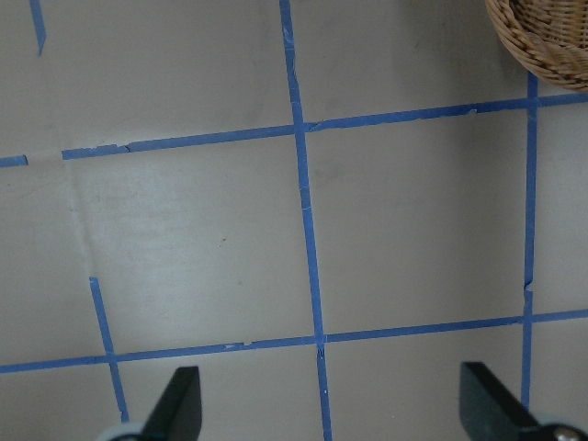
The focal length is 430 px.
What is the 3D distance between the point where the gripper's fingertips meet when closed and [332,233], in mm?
306

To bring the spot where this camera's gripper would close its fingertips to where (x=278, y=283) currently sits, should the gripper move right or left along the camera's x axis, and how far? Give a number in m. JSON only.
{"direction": "left", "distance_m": 0.031}

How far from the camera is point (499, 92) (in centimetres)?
42.6

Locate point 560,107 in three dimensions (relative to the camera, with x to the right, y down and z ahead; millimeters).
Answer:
(267, -115, 429)

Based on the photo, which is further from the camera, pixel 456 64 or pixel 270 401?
pixel 270 401

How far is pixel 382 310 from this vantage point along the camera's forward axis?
0.482 meters

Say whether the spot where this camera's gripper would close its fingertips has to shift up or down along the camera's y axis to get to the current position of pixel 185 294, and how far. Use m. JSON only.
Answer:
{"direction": "down", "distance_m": 0.025}

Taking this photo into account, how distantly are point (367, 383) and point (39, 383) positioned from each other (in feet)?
1.283

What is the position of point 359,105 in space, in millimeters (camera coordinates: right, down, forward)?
(64, -116, 431)

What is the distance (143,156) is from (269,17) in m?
0.188

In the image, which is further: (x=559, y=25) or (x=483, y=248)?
(x=483, y=248)

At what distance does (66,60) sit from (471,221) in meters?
0.448

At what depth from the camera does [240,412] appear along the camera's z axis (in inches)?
20.26

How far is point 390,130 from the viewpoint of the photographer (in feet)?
1.431

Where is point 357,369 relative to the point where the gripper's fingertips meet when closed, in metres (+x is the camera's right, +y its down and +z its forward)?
(0.061, 0.117, 0.340)

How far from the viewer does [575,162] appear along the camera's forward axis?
1.449 ft

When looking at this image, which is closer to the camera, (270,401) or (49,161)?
(49,161)

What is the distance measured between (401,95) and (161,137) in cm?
24.8

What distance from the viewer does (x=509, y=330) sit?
19.16 inches

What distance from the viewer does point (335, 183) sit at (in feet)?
1.474

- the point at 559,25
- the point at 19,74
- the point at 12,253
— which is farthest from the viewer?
the point at 12,253

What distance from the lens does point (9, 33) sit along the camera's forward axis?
0.419 meters

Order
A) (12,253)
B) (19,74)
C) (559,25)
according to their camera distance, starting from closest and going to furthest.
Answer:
1. (559,25)
2. (19,74)
3. (12,253)

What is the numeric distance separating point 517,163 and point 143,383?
1.596ft

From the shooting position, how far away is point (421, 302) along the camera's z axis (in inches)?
18.89

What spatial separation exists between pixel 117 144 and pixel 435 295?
379mm

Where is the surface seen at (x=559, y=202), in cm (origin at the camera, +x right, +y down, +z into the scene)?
(28.0, -1.9, 45.2)
